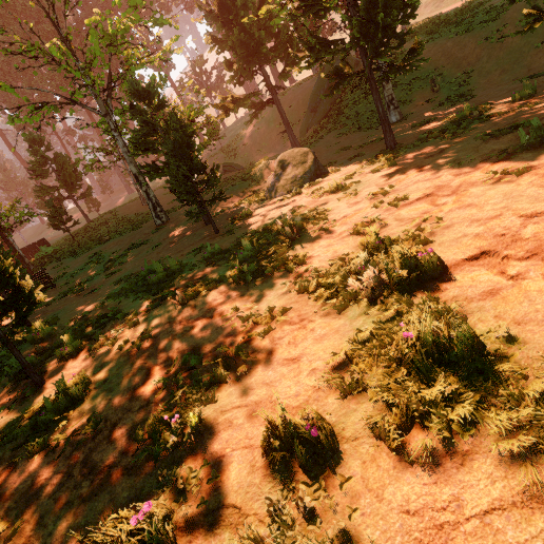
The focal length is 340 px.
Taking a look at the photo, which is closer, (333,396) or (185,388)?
(333,396)

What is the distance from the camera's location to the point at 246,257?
8148mm

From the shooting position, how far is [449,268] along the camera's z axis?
456cm

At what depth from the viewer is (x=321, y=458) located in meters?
2.82

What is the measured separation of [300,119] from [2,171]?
174 ft

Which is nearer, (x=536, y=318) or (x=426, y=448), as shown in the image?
(x=426, y=448)

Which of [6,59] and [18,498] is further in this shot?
[6,59]

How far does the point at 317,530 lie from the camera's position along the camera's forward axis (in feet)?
7.82

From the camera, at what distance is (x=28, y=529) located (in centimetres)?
348

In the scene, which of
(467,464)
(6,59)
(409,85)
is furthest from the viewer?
(6,59)

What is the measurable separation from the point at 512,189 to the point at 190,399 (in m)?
6.13

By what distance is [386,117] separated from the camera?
12406 mm

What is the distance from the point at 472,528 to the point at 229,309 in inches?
189

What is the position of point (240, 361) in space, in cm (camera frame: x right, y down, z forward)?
(-44, 124, 470)

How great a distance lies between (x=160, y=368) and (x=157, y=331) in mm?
1469

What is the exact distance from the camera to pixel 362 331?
4154 mm

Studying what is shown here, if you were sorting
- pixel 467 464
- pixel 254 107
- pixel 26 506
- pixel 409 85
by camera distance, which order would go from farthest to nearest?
1. pixel 254 107
2. pixel 409 85
3. pixel 26 506
4. pixel 467 464

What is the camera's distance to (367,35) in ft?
34.0

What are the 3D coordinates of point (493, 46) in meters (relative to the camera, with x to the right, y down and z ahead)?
(11.10, -11.27, 17.00)

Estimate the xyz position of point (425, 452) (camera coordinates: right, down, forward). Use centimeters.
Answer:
(111, 131, 247)

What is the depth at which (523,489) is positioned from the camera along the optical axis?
212cm

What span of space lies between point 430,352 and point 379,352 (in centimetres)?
57

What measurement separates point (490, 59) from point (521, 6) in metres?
2.89
